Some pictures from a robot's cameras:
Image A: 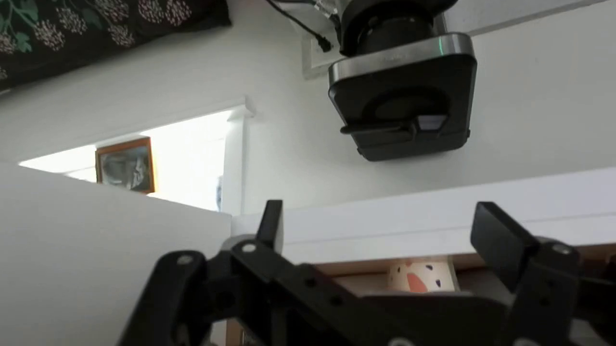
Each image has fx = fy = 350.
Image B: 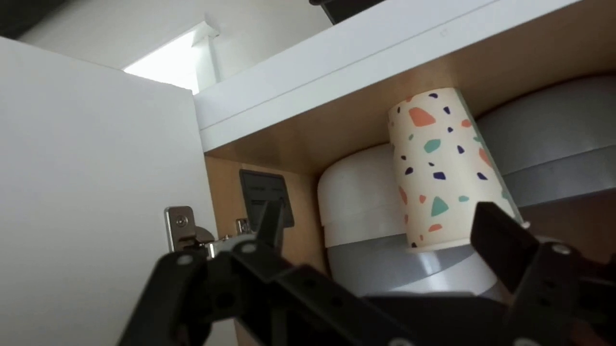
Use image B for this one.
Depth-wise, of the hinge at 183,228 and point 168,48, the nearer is the hinge at 183,228.
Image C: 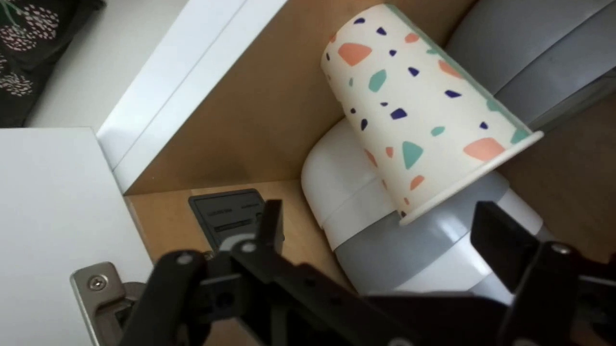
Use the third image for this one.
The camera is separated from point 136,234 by 8 inches.
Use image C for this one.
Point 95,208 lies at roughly 8 inches from the camera.
